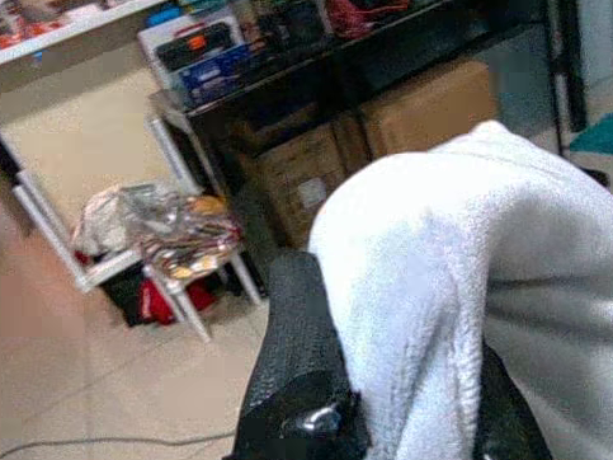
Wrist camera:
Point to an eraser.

This photo doesn't show any eraser.

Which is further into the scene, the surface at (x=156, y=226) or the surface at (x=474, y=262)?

the surface at (x=156, y=226)

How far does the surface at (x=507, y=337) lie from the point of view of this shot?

9.3 cm

